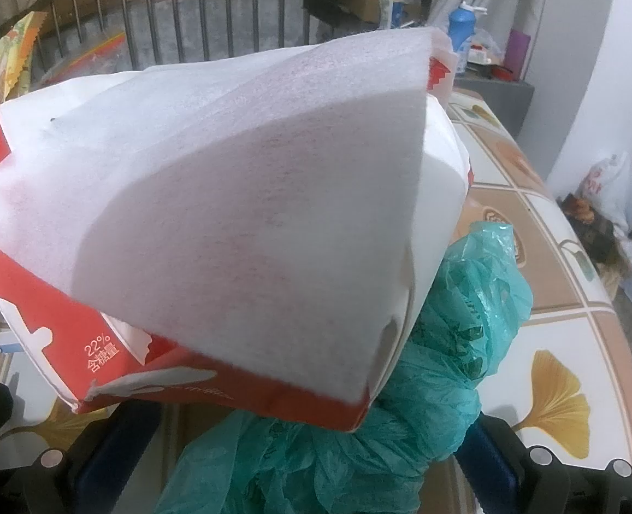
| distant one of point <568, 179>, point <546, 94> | Point <568, 179> |
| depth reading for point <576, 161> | 36.2 inches |
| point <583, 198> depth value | 37.8 inches |
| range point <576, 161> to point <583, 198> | 5.7 inches |
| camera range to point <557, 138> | 34.9 inches |
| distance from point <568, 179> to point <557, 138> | 7.7 inches |
